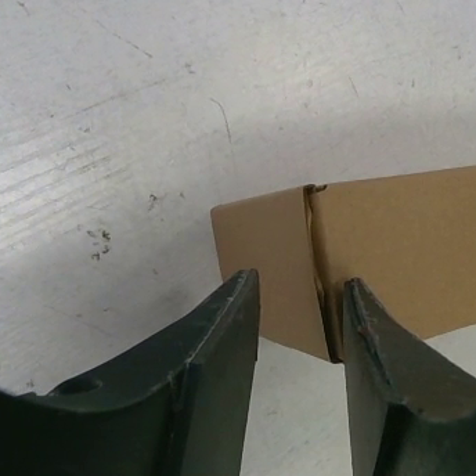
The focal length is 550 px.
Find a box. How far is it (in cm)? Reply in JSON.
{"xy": [460, 246], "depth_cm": 17.2}
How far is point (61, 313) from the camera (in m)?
0.203
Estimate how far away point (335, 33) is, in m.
0.261
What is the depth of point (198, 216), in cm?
22.8
